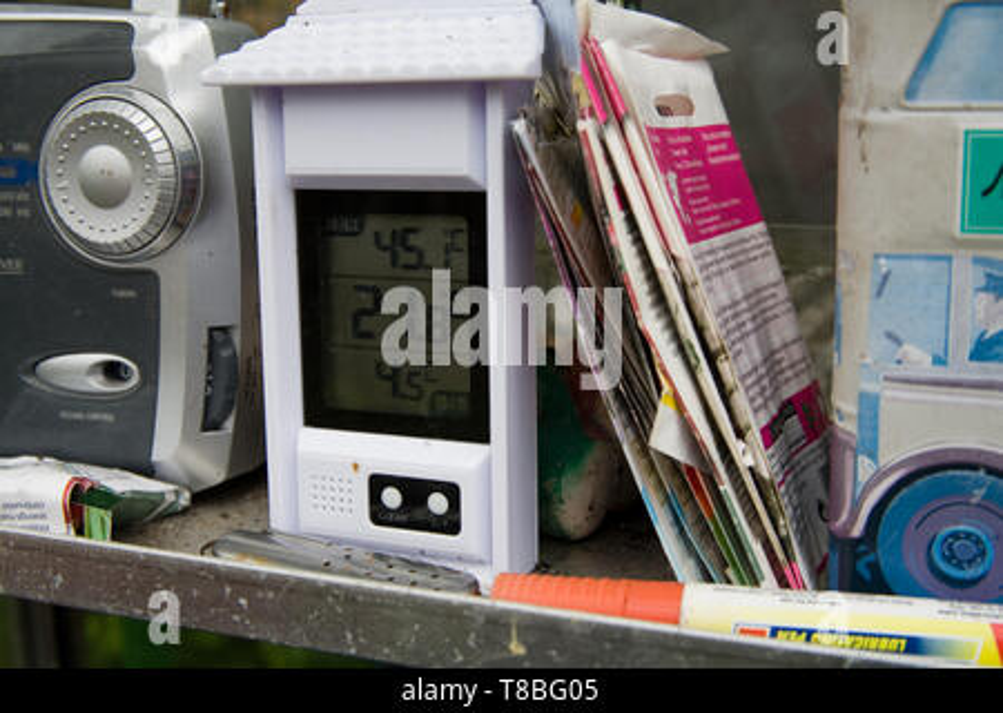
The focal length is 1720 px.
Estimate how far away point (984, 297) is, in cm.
43.2
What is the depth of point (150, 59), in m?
0.528
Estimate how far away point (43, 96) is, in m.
0.536
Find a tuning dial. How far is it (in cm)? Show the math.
Position in the image: (119, 174)
Edges: (99, 88), (139, 257)
Span in pixels = sqrt((139 - 99)^2 + (257 - 88)^2) = 174 px
Real span ≈ 5.3 cm
Depth = focal length * real span / span in pixels = 1720 * 5.3 / 174 = 52.4 cm
